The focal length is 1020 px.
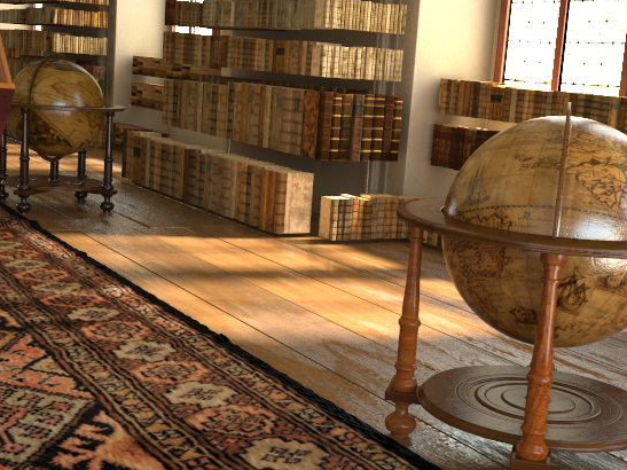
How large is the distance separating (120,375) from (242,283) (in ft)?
7.53

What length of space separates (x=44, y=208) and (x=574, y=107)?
4.95m

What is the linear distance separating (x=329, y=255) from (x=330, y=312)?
75.9 inches

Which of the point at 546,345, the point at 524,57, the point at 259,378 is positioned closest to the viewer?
the point at 546,345

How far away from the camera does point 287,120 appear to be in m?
9.32

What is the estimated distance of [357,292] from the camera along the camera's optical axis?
6943 millimetres

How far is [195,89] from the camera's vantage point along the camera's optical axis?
11112mm

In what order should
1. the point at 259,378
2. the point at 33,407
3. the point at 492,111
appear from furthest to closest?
the point at 492,111 → the point at 259,378 → the point at 33,407

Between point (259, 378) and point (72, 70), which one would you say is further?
point (72, 70)

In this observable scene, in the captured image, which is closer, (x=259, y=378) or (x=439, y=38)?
(x=259, y=378)

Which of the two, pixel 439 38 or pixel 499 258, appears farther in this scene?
pixel 439 38

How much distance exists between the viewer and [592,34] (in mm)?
8563

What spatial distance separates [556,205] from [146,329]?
2.76 m

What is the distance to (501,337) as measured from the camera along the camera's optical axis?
6.01 meters

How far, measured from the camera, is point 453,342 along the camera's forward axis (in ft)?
19.2

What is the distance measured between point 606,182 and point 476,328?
8.88 ft

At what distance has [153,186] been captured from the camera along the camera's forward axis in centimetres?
1127

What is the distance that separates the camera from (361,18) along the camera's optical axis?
8.86 m

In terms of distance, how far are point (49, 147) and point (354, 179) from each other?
290 cm

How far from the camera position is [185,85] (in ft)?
37.1

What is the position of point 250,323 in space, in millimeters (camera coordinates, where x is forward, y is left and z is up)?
(5935, 368, -519)

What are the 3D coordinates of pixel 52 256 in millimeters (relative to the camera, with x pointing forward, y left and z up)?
(7318, 1873, -153)

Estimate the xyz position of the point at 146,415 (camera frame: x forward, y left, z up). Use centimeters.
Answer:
(425, 70, -75)
